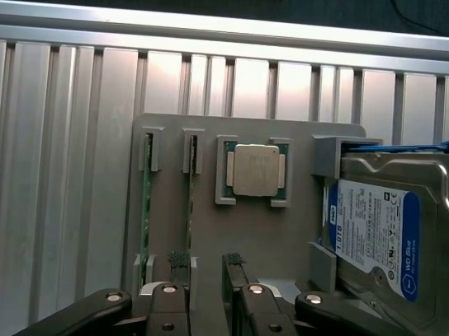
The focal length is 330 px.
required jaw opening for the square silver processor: 1.5 in
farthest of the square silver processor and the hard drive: the square silver processor
